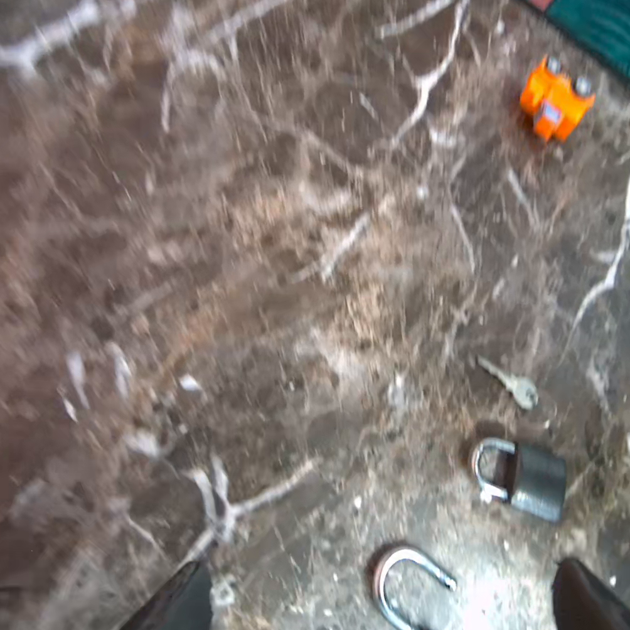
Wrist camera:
If you scatter-plot the objects' pixel coordinates on matplotlib's default y-up axes without inverting them, which of the key at pixel [522, 389] or the orange toy car is plotted lower?
A. the orange toy car
B. the key
A
If you swept your eyes down from the top edge of the picture, which of the key at pixel [522, 389] or the orange toy car would you come to first?
A. the orange toy car
B. the key
A
